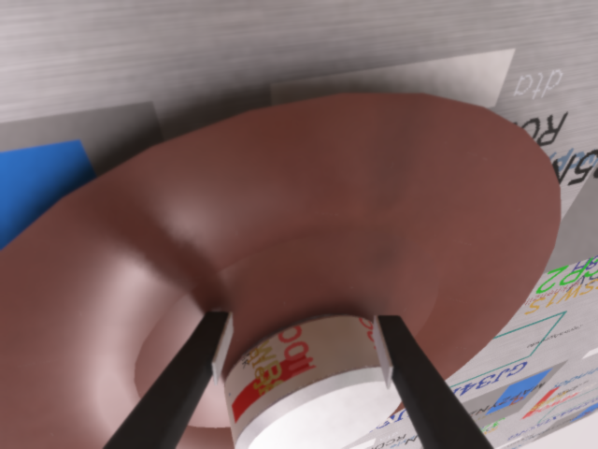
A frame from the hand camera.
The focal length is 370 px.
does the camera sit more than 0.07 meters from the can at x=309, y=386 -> Yes
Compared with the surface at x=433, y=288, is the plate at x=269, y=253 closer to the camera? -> Yes
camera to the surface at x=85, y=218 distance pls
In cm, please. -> About 8.9 centimeters.
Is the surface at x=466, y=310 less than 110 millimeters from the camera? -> No
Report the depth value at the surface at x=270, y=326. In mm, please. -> I'd estimate 163 millimeters.
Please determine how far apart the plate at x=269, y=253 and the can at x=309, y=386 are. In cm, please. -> 5.5 centimeters
